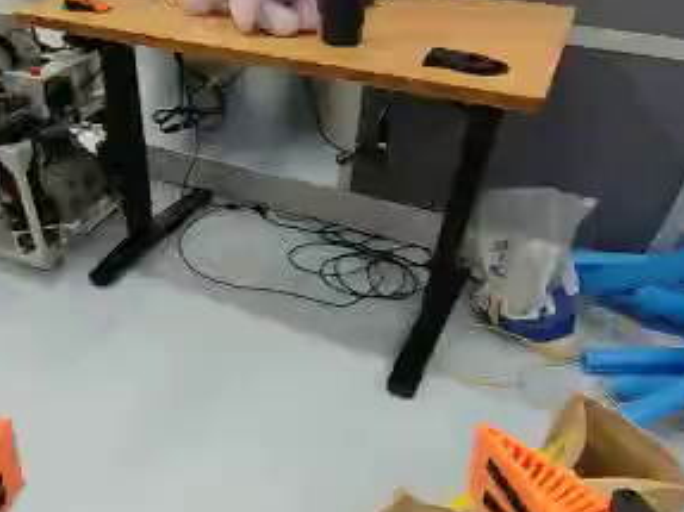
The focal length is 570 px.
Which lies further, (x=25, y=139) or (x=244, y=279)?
(x=244, y=279)

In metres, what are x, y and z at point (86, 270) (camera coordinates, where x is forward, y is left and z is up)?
(1.601, 0.762, -0.041)

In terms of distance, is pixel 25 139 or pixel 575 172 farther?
pixel 575 172

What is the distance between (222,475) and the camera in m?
1.104

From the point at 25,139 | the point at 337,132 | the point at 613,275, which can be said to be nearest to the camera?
the point at 25,139

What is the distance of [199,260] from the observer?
1.702 meters

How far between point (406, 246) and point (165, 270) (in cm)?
75.7

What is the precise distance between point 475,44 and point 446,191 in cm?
67.4

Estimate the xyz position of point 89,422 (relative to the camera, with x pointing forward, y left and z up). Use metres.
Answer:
(1.160, 0.562, -0.372)

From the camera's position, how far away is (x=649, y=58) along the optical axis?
1.425 metres

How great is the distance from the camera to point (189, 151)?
1.975 m

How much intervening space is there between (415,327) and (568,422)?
51.9 centimetres

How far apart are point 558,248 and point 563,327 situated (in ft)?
0.702

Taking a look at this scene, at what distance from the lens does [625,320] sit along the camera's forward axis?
1.677 m

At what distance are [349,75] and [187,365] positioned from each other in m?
0.776

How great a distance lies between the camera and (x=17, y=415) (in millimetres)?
1146

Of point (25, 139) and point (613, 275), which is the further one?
point (613, 275)

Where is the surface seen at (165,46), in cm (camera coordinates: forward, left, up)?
(105.2, 32.9, 38.5)

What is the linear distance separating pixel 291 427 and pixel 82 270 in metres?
0.832

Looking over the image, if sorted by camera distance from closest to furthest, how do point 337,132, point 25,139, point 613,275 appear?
point 25,139
point 613,275
point 337,132

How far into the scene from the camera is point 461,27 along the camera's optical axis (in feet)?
3.977

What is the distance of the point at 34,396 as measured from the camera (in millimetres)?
1196

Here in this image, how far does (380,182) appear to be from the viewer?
5.925ft
